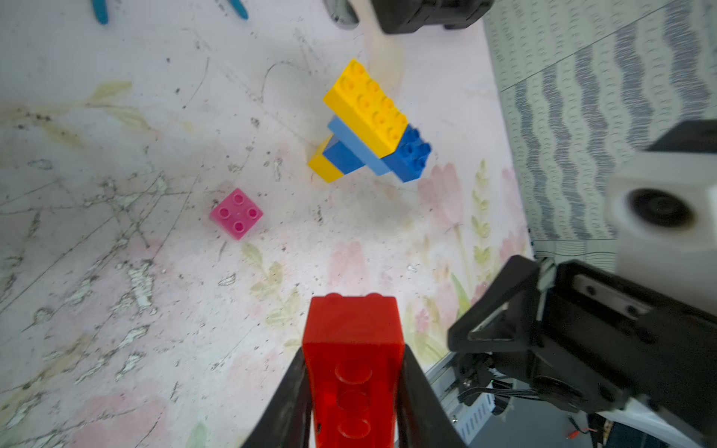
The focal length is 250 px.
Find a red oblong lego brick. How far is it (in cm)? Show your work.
Pixel: (352, 344)
Edges: (308, 370), (399, 370)
Span in the image = 399 − 308 = 91 px
Physical span ≈ 2.8 cm
Depth = focal length × physical span ÷ span in the image = 250 × 2.8 ÷ 91 = 7.7 cm
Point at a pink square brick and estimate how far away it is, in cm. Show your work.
Pixel: (237, 213)
Edges: (223, 227), (250, 200)
Span in the image = √((250 − 223)² + (227 − 200)²) = 38 px
Physical span ≈ 3.2 cm
Depth = focal length × physical span ÷ span in the image = 250 × 3.2 ÷ 38 = 21.1 cm
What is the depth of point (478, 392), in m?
0.377
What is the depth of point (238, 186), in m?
0.241
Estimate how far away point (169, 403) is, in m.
0.199
